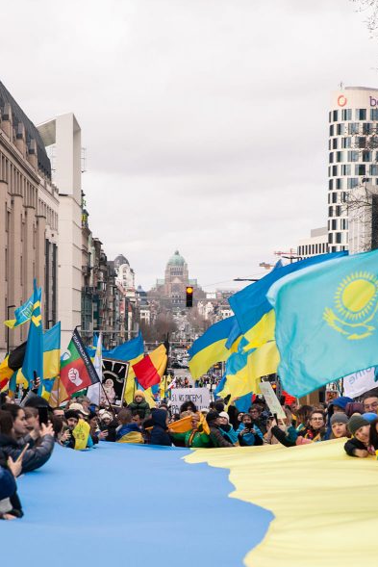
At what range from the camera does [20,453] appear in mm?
9912

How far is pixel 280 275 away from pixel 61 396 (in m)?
14.1

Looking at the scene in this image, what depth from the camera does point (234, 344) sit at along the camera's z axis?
17.5m

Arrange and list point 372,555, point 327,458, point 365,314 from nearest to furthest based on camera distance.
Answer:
point 372,555 → point 365,314 → point 327,458

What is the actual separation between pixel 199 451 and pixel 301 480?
5.74 m

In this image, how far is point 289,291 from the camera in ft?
33.3

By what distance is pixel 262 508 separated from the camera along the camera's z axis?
29.0 ft

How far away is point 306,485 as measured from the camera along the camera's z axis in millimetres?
10364

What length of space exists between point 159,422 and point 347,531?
11.9 m

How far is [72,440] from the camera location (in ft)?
52.5

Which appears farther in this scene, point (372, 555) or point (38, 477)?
point (38, 477)

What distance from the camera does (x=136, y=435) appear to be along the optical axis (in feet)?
62.0

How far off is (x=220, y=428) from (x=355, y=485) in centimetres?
823

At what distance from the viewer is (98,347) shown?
33.4m

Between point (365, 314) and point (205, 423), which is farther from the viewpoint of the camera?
point (205, 423)

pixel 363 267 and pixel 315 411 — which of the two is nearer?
pixel 363 267

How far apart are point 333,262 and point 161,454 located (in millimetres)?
6789

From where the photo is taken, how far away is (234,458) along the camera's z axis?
580 inches

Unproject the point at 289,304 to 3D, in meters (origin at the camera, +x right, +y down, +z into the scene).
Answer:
(0.84, 0.18, 10.04)

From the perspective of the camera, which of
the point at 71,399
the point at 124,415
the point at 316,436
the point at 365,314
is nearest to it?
the point at 365,314

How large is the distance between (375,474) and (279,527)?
3075 millimetres

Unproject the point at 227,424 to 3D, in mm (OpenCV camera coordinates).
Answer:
(581, 2122, 18165)

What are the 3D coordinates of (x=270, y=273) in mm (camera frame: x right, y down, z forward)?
(1049, -123, 15503)
